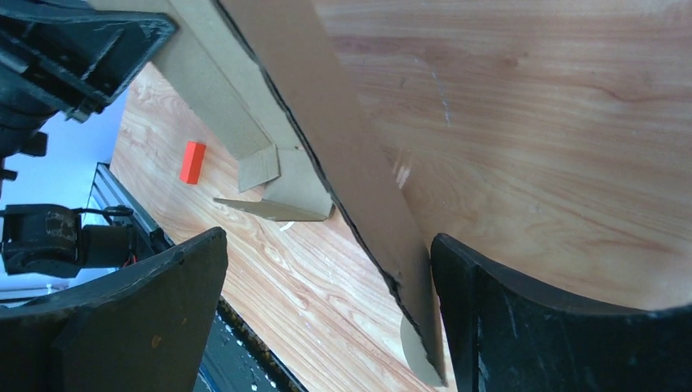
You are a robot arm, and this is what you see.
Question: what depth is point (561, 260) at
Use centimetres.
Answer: 17.0 centimetres

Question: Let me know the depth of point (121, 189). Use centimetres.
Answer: 61.5 centimetres

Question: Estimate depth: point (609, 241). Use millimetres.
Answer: 158 millimetres

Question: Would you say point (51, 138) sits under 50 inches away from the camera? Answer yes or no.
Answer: Yes

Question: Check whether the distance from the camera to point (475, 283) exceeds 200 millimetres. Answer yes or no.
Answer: No

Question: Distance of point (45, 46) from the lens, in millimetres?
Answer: 244 millimetres

